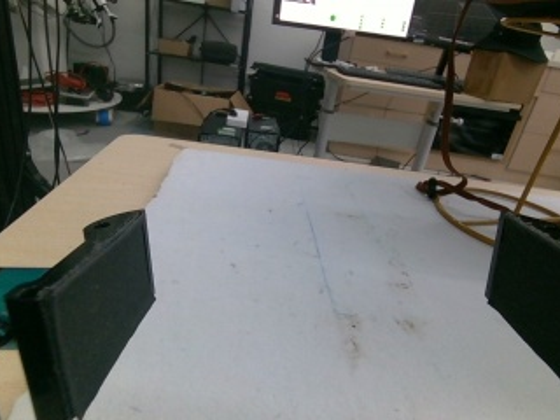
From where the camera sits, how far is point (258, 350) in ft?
0.639

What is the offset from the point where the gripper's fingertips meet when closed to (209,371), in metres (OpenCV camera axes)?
(-0.044, 0.069, 0.065)

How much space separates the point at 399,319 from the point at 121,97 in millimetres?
3177

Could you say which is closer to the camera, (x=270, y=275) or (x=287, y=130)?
(x=270, y=275)

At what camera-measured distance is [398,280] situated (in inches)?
10.66

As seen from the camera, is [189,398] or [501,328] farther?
[501,328]

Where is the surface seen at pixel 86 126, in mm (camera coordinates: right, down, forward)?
(-1310, -563, 2569)

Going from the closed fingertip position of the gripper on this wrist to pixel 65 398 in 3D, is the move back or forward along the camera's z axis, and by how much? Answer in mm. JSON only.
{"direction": "back", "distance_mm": 55}

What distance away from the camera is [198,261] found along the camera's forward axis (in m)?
0.257

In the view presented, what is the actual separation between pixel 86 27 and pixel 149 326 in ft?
11.267

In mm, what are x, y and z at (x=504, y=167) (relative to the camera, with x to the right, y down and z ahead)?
(1663, -317, 2786)

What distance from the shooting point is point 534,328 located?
83 mm

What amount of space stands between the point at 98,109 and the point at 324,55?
1577 mm

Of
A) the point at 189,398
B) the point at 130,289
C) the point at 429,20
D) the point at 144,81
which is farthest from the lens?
the point at 144,81

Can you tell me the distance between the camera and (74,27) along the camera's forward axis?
293.2 centimetres

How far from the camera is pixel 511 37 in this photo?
1476mm

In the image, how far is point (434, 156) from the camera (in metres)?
2.750

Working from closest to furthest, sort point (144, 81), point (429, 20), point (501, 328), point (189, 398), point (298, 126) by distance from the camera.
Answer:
point (189, 398) → point (501, 328) → point (429, 20) → point (298, 126) → point (144, 81)

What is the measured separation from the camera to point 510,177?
2.815 m

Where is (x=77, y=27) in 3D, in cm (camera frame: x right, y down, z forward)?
(-156.9, -141.9, 293.4)

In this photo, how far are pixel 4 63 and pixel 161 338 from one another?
112.2 cm

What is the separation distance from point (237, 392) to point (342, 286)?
11.0 cm

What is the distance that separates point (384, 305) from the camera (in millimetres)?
244

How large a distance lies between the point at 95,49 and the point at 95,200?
3236 mm

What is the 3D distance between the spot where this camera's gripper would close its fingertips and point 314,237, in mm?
199

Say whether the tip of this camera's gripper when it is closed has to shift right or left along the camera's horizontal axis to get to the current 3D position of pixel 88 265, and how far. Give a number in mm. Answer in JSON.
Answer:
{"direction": "left", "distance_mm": 43}

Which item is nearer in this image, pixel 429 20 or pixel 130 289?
pixel 130 289
